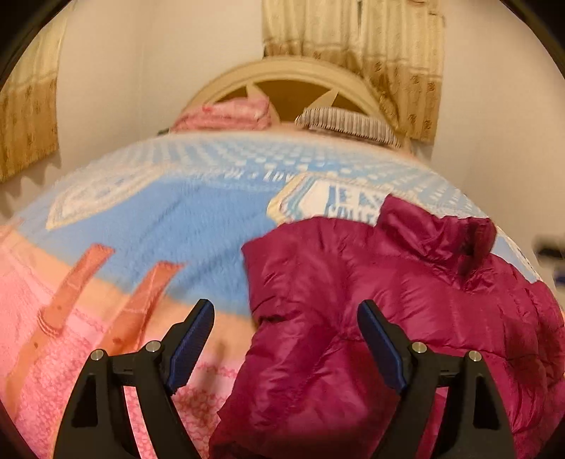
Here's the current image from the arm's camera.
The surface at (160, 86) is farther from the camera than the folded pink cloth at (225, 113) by twenty-five centimetres.
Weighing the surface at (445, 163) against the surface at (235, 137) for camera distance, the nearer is the surface at (235, 137).
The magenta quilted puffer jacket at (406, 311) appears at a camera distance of fourteen centimetres.
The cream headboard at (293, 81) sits one hundred eighteen centimetres from the camera.
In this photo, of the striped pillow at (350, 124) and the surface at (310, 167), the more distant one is the striped pillow at (350, 124).
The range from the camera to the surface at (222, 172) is forty-one centimetres.
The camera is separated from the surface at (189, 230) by twenty-four centimetres.
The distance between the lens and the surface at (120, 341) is twelve centimetres.
